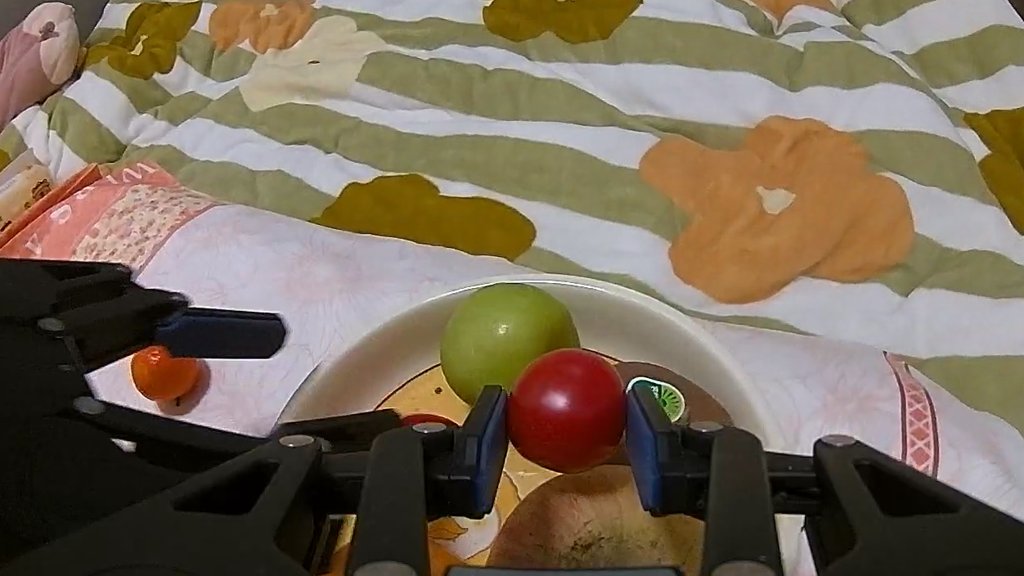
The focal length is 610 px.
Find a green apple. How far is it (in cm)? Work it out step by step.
Location: (508, 339)
Edges: (443, 372), (557, 299)
Size in the image = sqrt((557 - 443)^2 + (372 - 299)^2) = 135 px
Physical size: about 5.3 cm
Distance = focal length * physical size / size in the image = 610 * 5.3 / 135 = 23.9 cm
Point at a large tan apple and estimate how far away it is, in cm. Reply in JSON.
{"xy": [595, 529], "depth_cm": 15.2}
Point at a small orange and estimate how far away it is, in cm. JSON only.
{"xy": [165, 374], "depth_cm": 25.8}
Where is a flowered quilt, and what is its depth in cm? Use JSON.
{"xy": [635, 79], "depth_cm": 70.2}
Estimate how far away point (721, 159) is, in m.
0.61
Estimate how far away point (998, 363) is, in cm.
40.0
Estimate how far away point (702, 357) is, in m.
0.23
